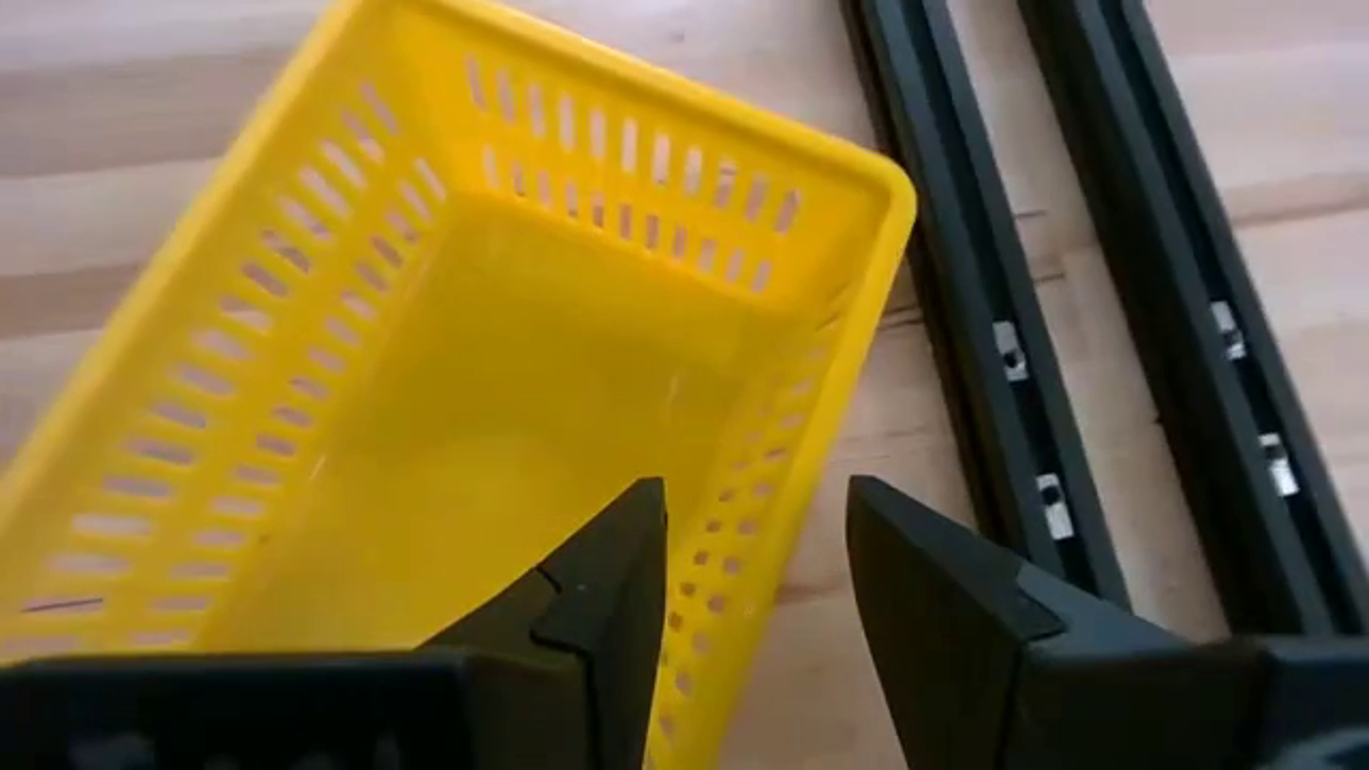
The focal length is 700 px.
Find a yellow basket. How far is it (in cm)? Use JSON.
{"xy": [510, 289], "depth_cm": 18.3}
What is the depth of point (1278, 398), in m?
0.181
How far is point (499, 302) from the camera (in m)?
0.182
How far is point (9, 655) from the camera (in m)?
0.113
